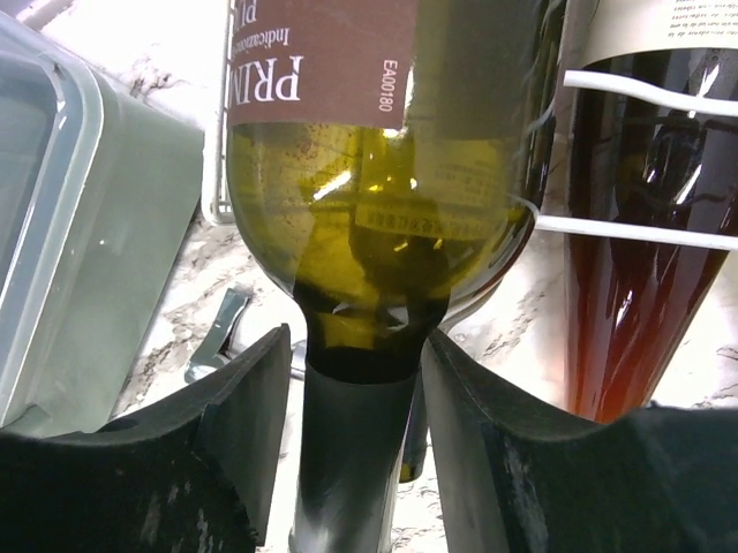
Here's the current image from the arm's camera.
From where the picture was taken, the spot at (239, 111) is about 9 cm away.
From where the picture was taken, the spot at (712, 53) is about 14 cm away.
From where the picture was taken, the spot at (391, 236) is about 9 cm away.
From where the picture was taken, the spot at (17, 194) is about 17 cm away.
